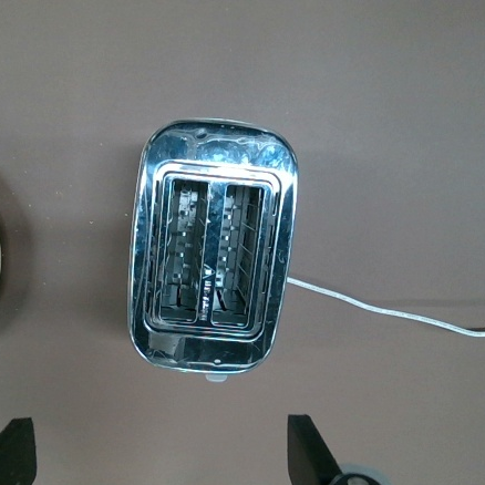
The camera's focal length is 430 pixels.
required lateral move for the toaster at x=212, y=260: right
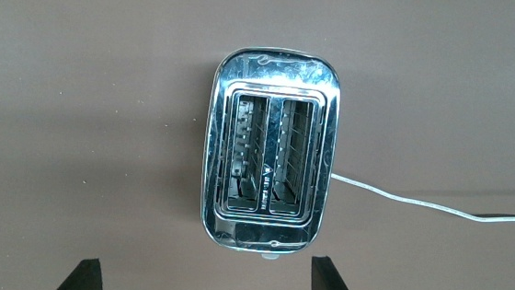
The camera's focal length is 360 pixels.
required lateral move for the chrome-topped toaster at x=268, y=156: right
